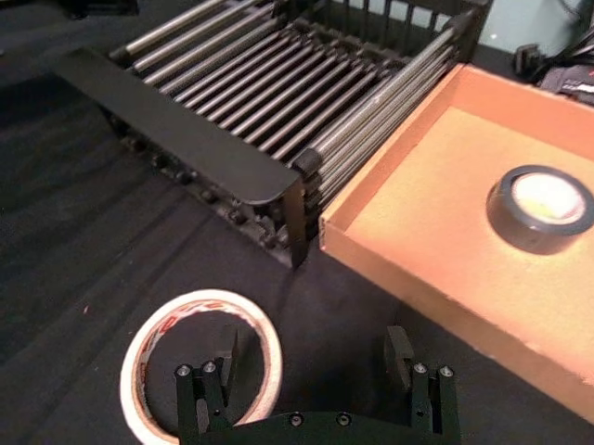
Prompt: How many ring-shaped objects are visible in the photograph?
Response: Two ring-shaped objects are visible.

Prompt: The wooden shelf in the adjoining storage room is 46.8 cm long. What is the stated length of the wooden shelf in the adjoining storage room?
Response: 46.8 cm

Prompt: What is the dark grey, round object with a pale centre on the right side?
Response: It is a roll of tape.

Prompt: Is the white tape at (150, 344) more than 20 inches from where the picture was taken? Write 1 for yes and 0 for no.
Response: 0

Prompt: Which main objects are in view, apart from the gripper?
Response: A metal rack, a shallow box and rolls of tape

